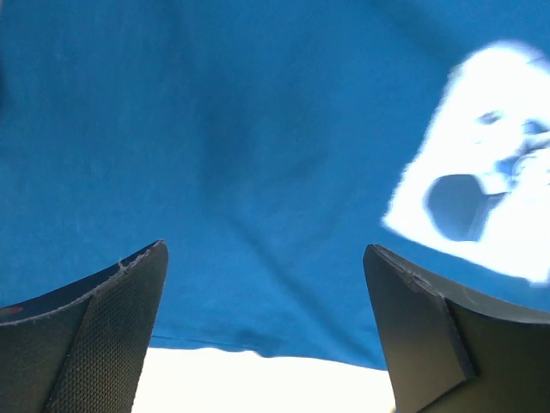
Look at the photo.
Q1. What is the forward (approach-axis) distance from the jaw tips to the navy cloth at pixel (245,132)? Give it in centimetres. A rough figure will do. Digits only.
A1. 9

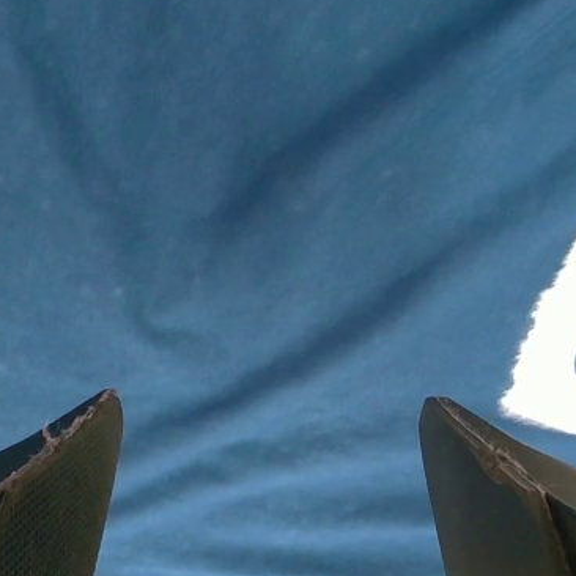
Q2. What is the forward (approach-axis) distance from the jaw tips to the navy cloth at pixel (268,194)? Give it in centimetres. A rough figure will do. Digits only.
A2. 7

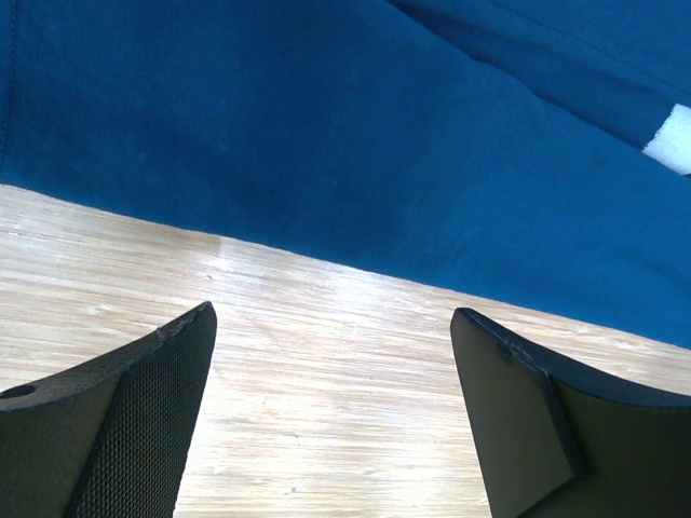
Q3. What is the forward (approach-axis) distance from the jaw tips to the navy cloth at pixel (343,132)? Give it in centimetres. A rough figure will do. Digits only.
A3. 6

